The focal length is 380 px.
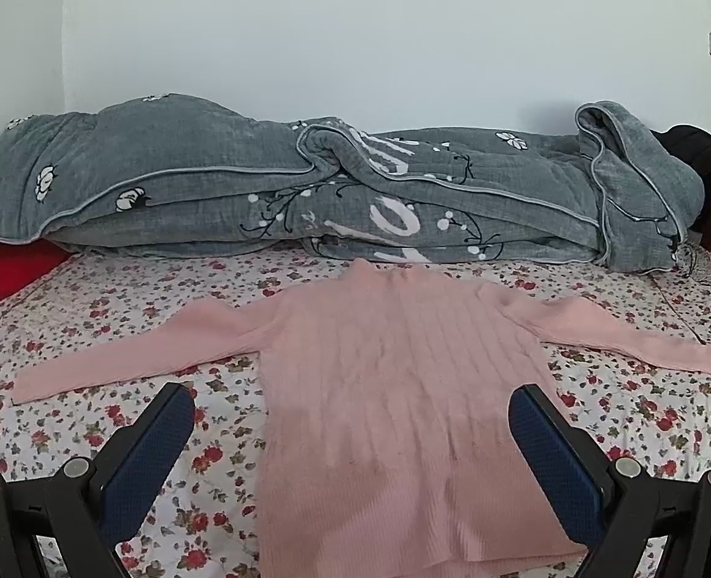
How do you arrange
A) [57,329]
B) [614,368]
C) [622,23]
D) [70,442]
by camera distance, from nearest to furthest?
1. [70,442]
2. [614,368]
3. [57,329]
4. [622,23]

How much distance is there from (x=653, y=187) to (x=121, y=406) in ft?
3.296

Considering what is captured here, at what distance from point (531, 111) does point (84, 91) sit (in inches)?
54.20

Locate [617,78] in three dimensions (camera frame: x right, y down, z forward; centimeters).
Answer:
(79.5, -62.6, 79.8)

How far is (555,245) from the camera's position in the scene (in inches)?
27.52

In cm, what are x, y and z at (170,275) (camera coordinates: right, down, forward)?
(-34.9, -2.3, 65.1)

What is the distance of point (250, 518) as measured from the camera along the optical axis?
284 millimetres

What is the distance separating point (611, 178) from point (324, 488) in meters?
0.778

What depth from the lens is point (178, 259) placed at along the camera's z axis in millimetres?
715

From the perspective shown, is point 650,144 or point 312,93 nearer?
point 650,144

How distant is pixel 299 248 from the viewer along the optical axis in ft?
2.473

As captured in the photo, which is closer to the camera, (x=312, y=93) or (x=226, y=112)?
(x=226, y=112)

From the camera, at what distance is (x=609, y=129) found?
0.653 meters

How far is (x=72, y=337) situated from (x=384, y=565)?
0.545 m

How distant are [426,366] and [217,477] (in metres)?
0.269

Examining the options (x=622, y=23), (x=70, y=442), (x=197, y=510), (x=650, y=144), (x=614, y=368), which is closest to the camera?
(x=197, y=510)

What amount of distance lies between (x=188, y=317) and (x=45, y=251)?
531 mm

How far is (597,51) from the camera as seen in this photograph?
2.520ft

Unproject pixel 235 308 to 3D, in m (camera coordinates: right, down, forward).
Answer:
(-0.180, 0.030, 0.547)

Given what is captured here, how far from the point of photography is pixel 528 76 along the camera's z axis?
0.836 meters

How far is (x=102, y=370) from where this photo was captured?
0.413m

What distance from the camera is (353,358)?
1.500ft

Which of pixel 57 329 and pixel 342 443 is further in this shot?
pixel 57 329
